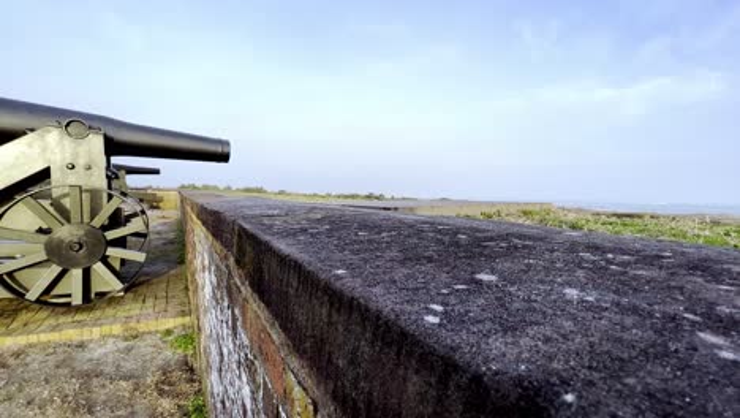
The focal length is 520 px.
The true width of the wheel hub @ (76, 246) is 0.6 m.
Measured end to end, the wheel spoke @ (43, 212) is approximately 0.4 m.
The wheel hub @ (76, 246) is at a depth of 4.9 m.
